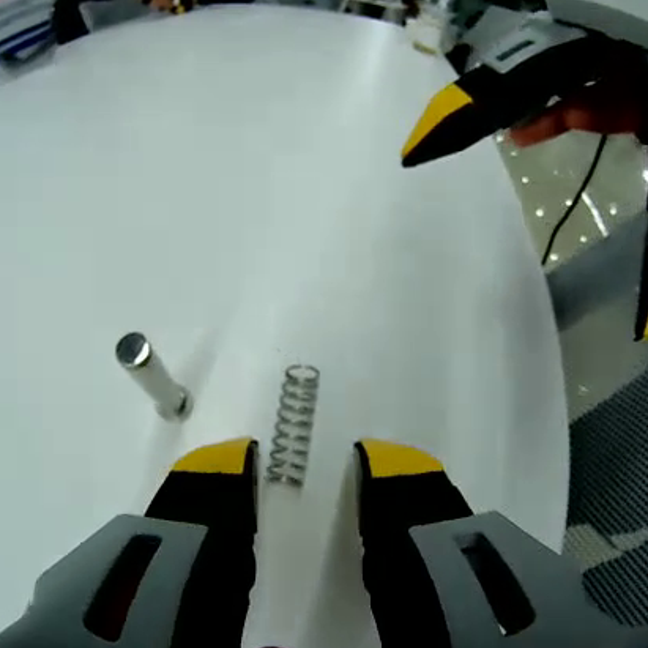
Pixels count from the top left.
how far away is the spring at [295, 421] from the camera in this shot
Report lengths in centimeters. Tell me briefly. From where the picture was taken, the spring at [295, 421] is about 13.7cm away.
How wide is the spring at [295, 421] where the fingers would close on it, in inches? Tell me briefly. The spring at [295, 421] has a width of 0.6in.
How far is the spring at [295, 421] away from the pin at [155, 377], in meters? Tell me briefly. Taking depth into account, the spring at [295, 421] and the pin at [155, 377] are 0.066m apart.
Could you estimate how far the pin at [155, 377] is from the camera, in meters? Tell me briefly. The pin at [155, 377] has a depth from the camera of 0.099m.
